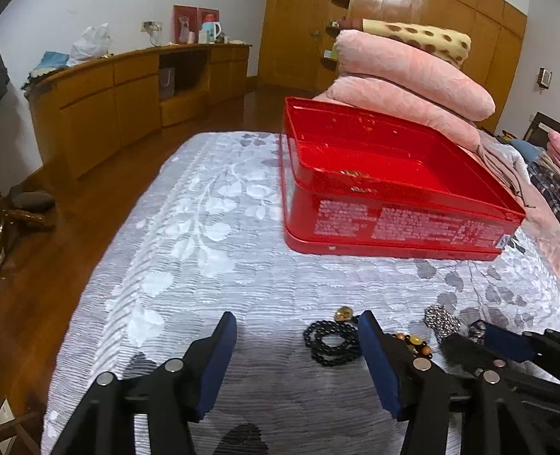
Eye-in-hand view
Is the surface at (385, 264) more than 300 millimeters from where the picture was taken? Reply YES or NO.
NO

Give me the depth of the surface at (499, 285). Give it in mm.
Around 177 millimeters

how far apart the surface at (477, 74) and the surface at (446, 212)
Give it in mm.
Around 3590 millimeters

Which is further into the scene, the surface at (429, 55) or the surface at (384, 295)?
The surface at (429, 55)

